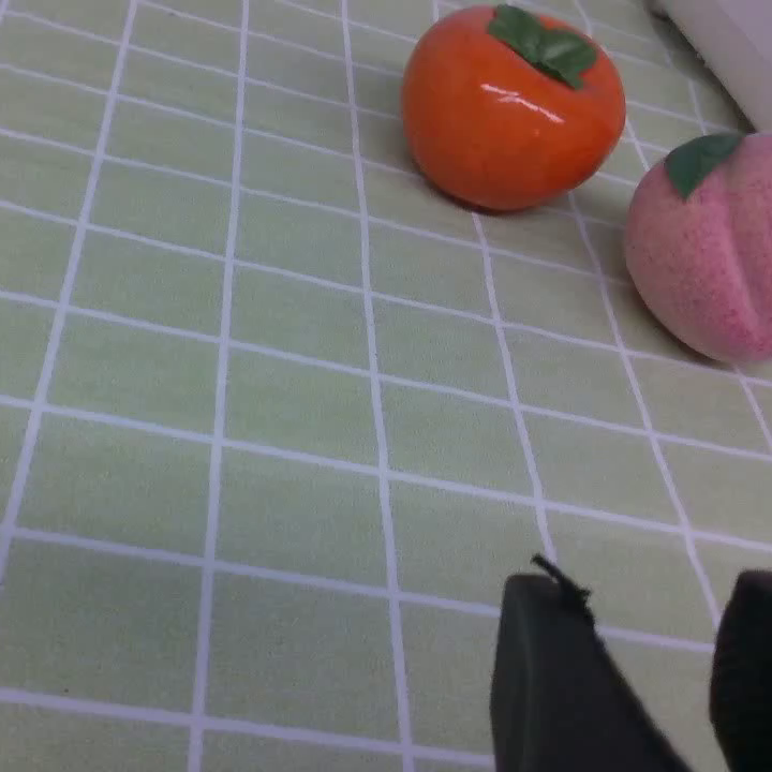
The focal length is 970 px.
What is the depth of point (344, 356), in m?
0.287
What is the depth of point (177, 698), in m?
0.199
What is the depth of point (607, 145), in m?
0.347
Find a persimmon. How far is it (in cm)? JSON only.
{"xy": [509, 107], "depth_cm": 33.0}
